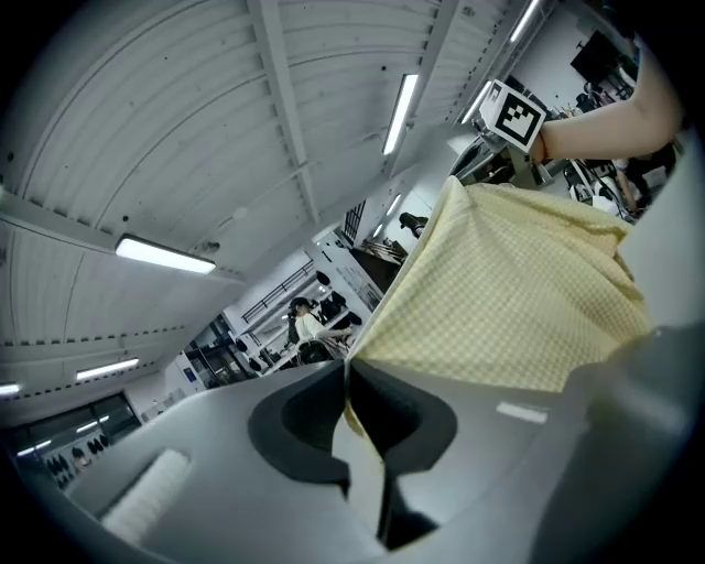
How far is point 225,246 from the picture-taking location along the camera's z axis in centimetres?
212.7

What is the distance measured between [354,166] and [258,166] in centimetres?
176.8

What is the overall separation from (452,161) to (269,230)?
424.8cm

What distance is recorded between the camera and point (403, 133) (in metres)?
2.26

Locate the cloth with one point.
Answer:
[506,288]

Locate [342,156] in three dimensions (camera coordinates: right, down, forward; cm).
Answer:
(-6.5, -186.3, 221.8)

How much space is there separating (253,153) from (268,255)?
215.1 cm

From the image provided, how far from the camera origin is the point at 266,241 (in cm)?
285.1

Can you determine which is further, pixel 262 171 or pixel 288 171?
pixel 288 171

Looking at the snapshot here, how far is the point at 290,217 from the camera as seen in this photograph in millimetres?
2752

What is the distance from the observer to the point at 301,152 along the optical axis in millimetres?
1482

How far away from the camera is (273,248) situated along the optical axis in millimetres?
3205

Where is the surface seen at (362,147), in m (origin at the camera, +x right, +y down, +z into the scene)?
(0.270, -2.128, 2.275)

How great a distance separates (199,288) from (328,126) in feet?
10.34

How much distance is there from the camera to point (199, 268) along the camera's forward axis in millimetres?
1554

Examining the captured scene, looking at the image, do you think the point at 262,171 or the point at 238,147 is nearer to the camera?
the point at 238,147

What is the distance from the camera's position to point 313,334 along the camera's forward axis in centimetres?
133.9

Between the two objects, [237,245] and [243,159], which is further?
[237,245]
